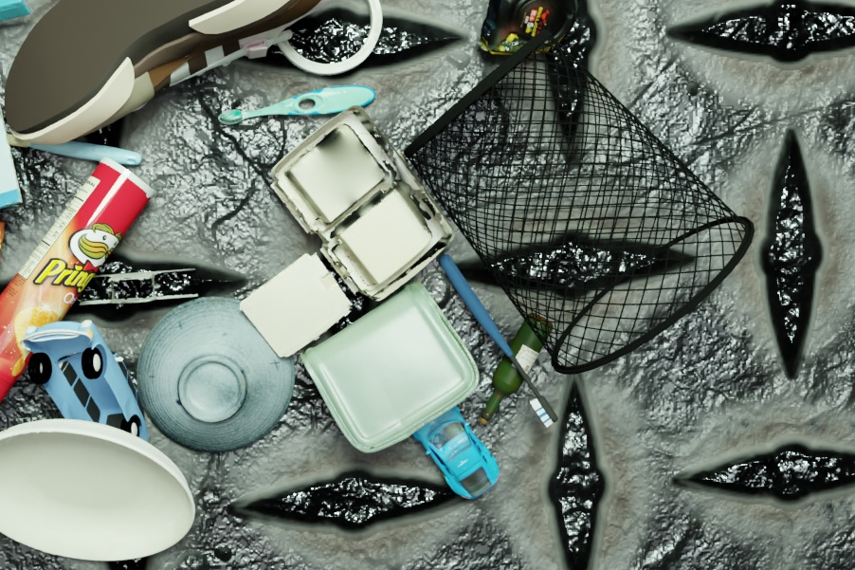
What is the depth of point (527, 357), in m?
0.744
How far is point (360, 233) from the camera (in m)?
0.700
